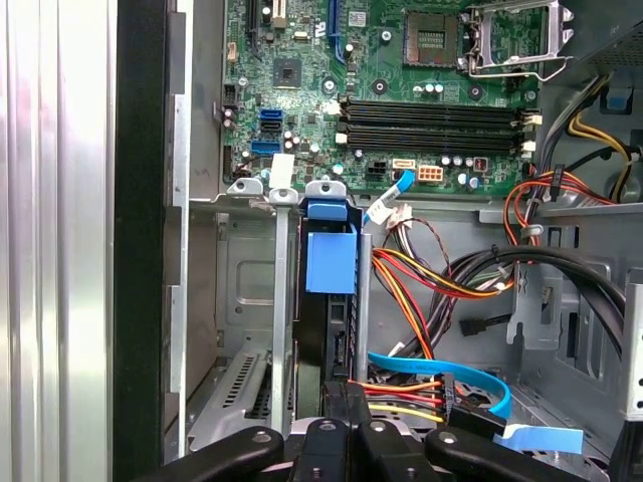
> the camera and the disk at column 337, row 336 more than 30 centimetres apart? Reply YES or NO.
NO.
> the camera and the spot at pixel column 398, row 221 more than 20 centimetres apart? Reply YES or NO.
YES.
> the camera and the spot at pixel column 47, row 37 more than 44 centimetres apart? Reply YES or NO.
NO.
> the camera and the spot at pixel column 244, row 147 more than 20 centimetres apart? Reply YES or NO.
YES.
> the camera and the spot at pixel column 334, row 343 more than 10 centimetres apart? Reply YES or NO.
YES.
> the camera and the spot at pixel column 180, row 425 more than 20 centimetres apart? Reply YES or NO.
NO.
